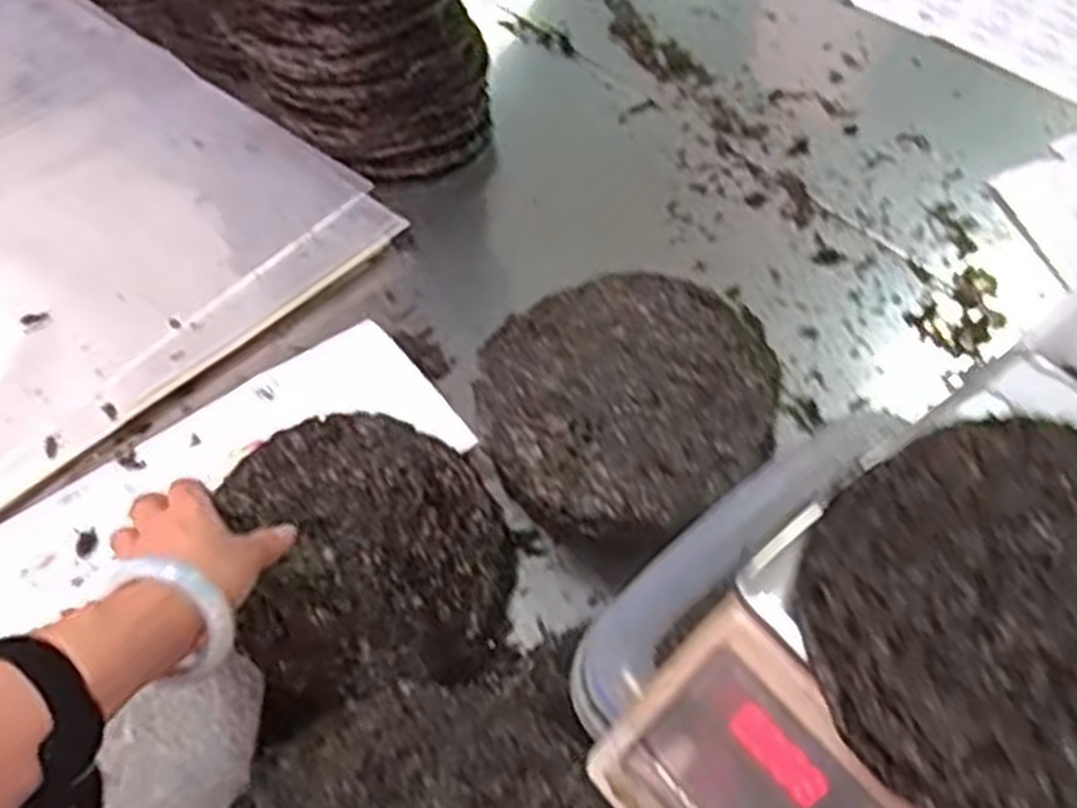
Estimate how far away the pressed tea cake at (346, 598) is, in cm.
71.0
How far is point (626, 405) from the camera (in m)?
0.706
